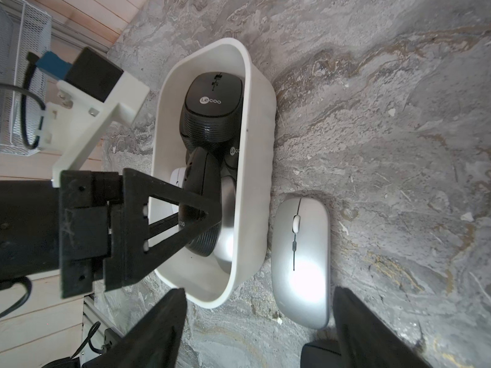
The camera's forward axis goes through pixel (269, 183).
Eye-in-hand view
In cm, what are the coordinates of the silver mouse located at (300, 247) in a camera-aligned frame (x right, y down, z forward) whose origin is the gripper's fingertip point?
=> [3.5, 0.4, 8.9]
